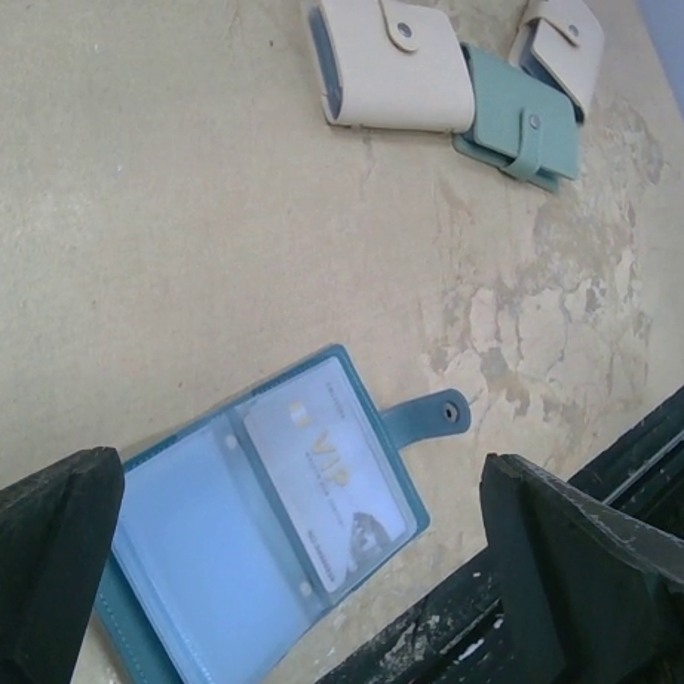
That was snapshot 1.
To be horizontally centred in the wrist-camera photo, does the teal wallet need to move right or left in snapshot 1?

Left.

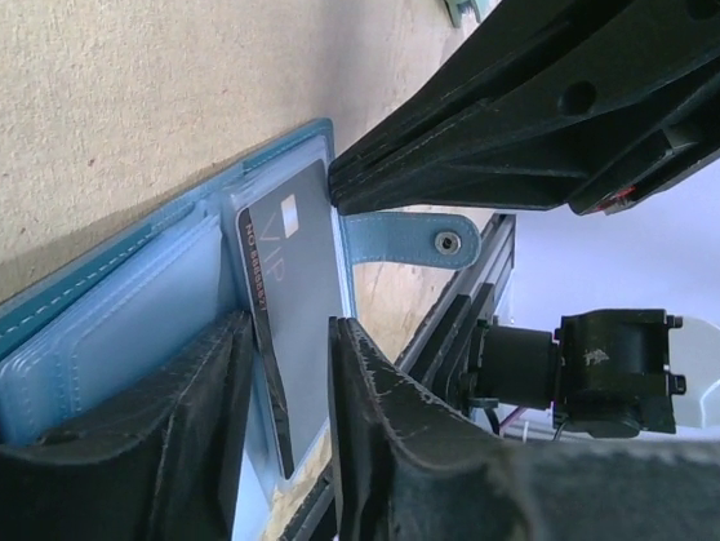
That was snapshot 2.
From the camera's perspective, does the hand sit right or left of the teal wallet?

Right.

